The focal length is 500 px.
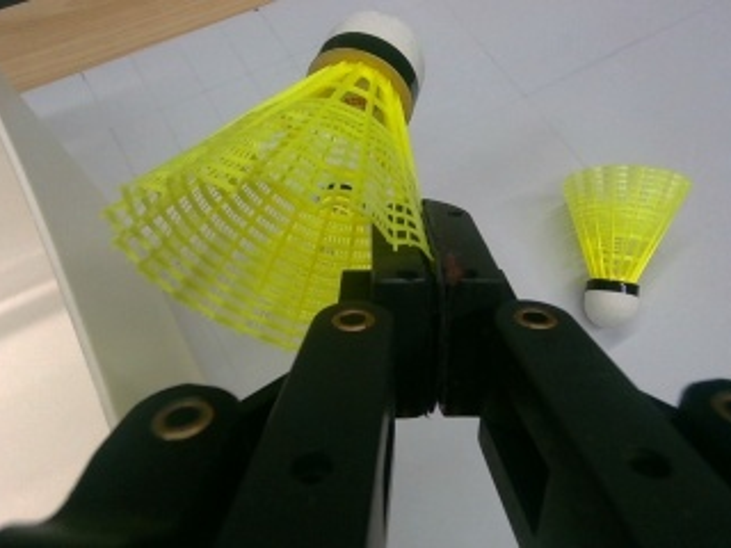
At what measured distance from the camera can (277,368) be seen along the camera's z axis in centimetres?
25.5

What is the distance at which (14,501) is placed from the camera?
226 mm

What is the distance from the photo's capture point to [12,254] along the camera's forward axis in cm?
26.4

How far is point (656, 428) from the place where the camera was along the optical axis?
5.5 centimetres

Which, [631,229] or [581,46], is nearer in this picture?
[631,229]

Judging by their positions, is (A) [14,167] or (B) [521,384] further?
(A) [14,167]

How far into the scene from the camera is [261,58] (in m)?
0.331

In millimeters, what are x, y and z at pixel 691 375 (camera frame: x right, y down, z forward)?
(176, 55, 257)

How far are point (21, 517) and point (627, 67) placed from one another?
434mm

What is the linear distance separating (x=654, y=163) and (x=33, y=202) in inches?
12.93

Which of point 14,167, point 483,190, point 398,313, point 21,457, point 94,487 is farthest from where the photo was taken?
point 483,190

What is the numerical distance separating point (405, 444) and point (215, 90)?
9.60 inches

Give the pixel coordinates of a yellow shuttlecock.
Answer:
[295,206]

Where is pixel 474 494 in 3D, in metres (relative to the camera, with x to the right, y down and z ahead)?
(0.052, 0.106, 0.235)

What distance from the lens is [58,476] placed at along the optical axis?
23.1 centimetres

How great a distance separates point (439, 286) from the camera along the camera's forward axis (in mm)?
90

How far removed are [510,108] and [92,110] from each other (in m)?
0.263

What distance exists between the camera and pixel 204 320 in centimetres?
26.4
